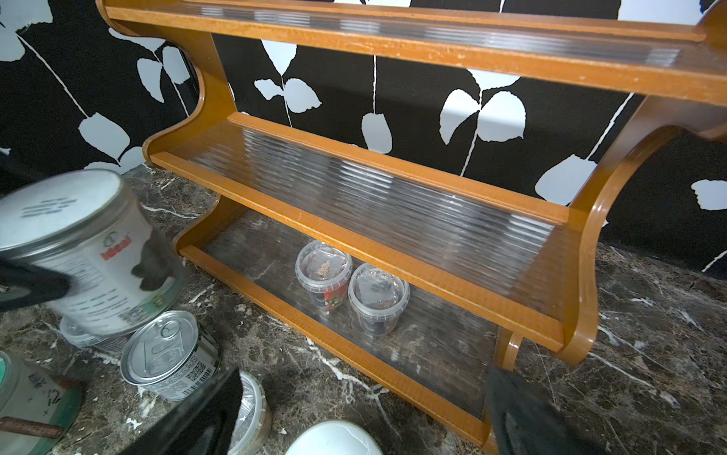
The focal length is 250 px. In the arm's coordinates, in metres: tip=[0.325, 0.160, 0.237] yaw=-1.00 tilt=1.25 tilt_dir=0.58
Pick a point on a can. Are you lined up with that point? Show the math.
Can: at (170, 357)
Where the gripper would land, going straight down: (364, 442)
Offset right in the image ≈ -0.203 m
Offset up in the image ≈ 0.071 m
Image right, in the arm's axes = (cos(yaw), sin(yaw)) = (cos(-1.00), sin(-1.00)) = (0.540, -0.841)
Image up, in the arm's axes = (-sin(yaw), cos(yaw)) = (0.841, 0.540)
Move = offset right × image right + offset up × image up = -0.203 × (0.540, -0.841) + 0.071 × (0.841, 0.540) = (-0.050, 0.209) m
Goal = tip + move = (0.325, 0.160) + (-0.050, 0.209) = (0.275, 0.369) m
Length of the move = √((-0.050)² + 0.209²) = 0.215 m
Lined up (within 0.02 m)? 0.215 ≥ 0.02, so no
